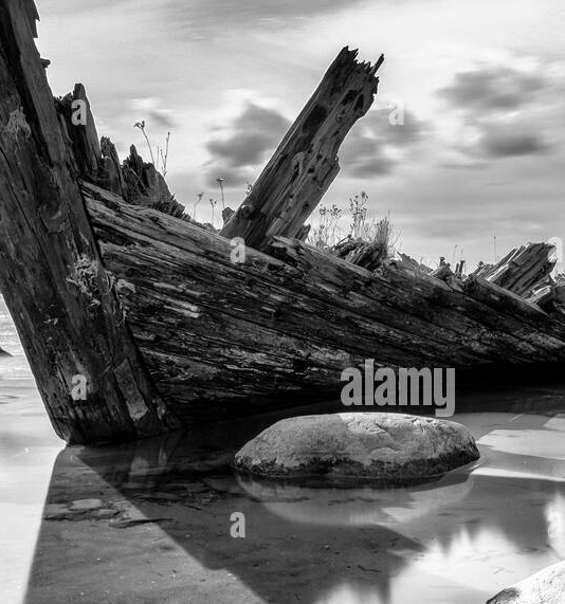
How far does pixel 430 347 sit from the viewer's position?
1071cm

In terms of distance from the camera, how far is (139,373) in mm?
8925

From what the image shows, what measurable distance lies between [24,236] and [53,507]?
2.69m

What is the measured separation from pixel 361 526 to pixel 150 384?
384cm

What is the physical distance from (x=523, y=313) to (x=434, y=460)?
497 cm

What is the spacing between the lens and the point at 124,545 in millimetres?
5369

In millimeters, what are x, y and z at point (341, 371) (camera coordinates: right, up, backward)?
(609, -724, -9902)

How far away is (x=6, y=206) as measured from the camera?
8.25 meters

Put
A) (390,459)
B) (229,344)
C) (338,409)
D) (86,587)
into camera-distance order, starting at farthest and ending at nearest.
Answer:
(338,409)
(229,344)
(390,459)
(86,587)

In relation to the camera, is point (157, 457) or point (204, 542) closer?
point (204, 542)

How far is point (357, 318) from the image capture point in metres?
9.73

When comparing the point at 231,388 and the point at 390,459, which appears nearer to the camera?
the point at 390,459

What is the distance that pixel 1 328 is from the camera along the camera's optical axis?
119 feet

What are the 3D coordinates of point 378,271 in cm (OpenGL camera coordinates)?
(98, 30, -982)

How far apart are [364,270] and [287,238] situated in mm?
1009

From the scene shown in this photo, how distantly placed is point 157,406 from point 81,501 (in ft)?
8.70

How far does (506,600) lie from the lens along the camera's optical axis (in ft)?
13.0

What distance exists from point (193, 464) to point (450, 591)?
12.3ft

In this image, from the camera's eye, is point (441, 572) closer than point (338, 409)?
Yes

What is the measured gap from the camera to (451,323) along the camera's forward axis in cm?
1082

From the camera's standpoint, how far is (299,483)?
6952 mm

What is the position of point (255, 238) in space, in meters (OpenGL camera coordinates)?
(-0.23, 0.56, -9.02)

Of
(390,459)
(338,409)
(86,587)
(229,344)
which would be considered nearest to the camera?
(86,587)
